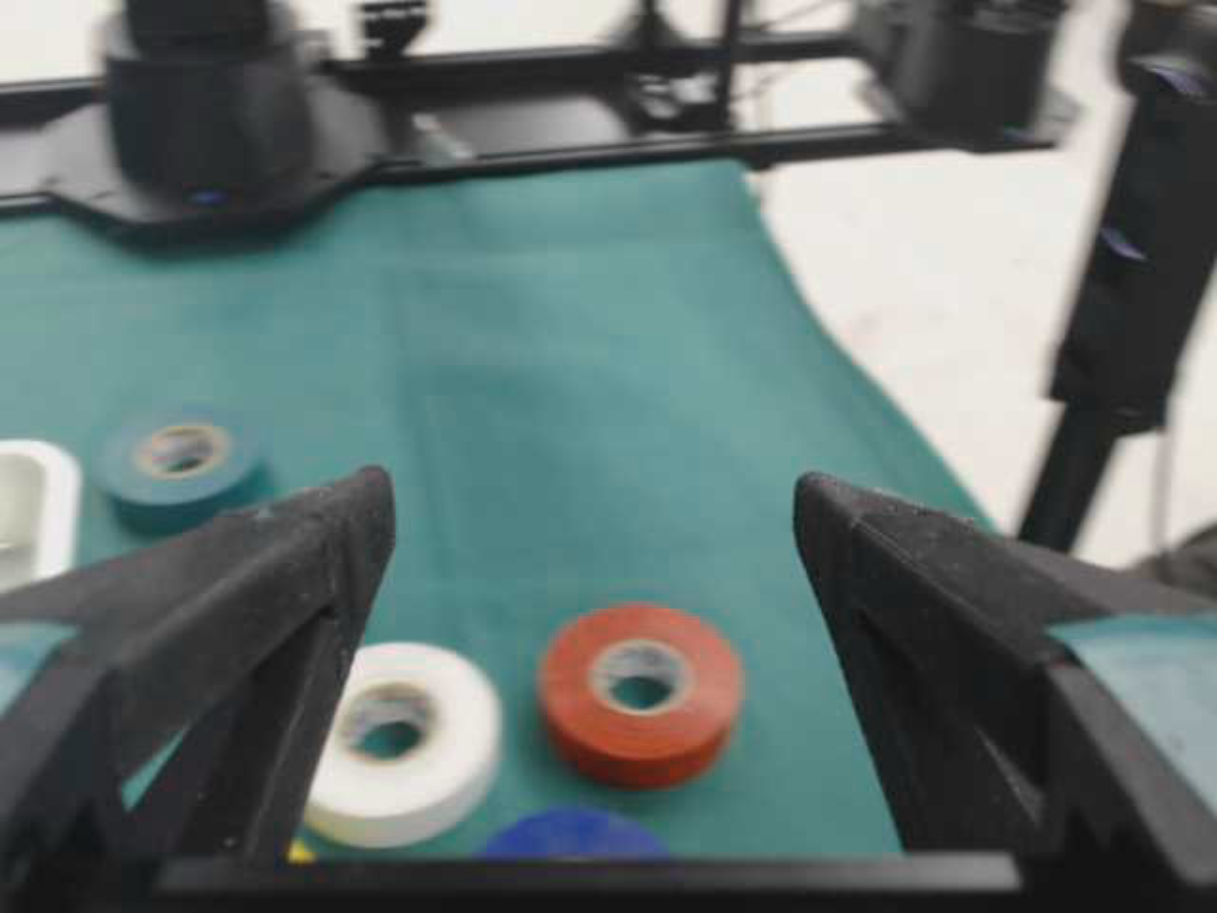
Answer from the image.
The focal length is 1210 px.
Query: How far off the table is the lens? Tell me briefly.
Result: The camera is 376mm above the table.
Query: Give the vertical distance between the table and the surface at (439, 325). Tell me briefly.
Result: The surface at (439, 325) is 0mm above the table.
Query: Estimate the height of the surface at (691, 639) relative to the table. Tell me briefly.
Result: The surface at (691, 639) is 20mm above the table.
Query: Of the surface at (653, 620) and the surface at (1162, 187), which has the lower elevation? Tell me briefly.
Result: Of the surface at (653, 620) and the surface at (1162, 187), the surface at (653, 620) is lower.
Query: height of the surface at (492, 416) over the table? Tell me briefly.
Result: The surface at (492, 416) is 0mm above the table.
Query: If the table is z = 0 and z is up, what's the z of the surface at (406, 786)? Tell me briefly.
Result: Measured up from the table, the surface at (406, 786) is at 20mm.
